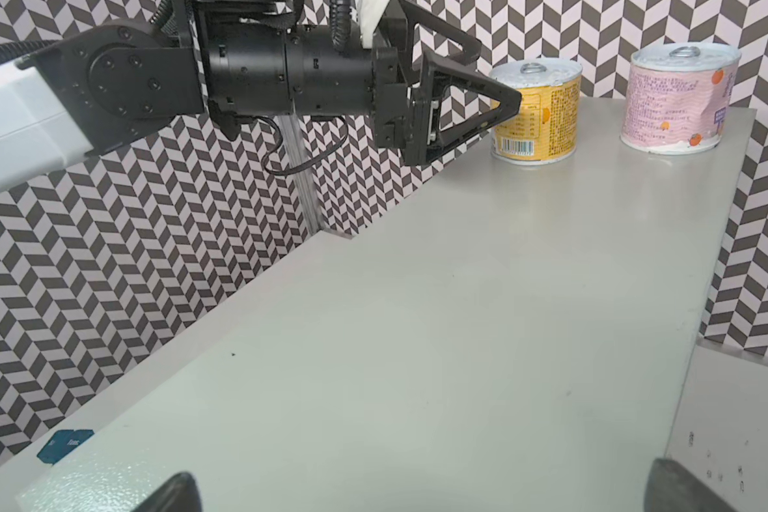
Q1. sideways and vertical correction to aim the gripper at the pink-labelled can located at <683, 77>? A rough figure will do.
A1. right 20 cm and up 5 cm

Q2. Along the approach direction, how far is the pink-labelled can located at <683, 77> past the fingertips? A rough figure will do.
A2. 26 cm

